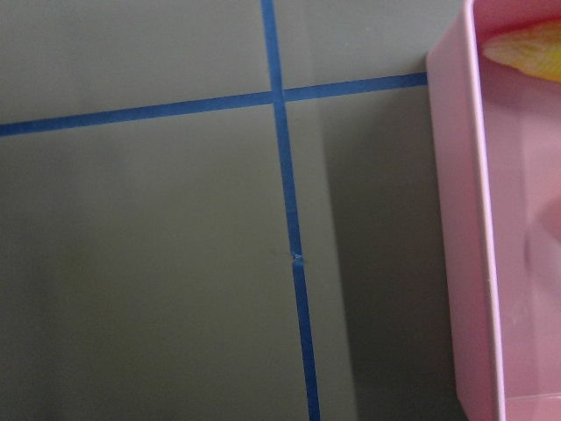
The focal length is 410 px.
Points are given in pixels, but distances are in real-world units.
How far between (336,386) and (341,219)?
5.85 inches

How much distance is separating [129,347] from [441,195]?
298mm

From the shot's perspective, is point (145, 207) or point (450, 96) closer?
point (450, 96)

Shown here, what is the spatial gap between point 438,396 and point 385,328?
7.8 cm

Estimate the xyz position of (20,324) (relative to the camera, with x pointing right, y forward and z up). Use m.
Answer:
(-0.234, 0.365, -0.101)

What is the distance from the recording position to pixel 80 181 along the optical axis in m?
0.35

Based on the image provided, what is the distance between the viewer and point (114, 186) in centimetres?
34.5

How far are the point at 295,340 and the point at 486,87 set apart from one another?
10.20 inches

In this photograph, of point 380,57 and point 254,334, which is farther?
point 254,334

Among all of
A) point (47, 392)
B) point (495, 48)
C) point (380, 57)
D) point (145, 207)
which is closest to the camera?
point (495, 48)

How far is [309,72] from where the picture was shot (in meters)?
0.33

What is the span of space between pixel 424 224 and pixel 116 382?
306 millimetres

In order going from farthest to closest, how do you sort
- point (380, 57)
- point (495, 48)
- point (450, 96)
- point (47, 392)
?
1. point (47, 392)
2. point (380, 57)
3. point (495, 48)
4. point (450, 96)

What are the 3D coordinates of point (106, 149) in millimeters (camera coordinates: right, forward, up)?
(-146, 342, 53)

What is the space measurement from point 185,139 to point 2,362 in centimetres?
26.6

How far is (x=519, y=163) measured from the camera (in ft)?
1.06

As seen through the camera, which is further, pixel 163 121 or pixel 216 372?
pixel 216 372

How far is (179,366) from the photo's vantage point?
0.36 meters

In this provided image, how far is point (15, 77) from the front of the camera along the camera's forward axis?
33.6 centimetres

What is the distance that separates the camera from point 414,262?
344mm

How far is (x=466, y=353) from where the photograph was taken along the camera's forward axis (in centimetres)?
30.6

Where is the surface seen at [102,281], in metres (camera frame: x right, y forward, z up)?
(-0.156, 0.357, -0.060)

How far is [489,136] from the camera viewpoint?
1.057ft
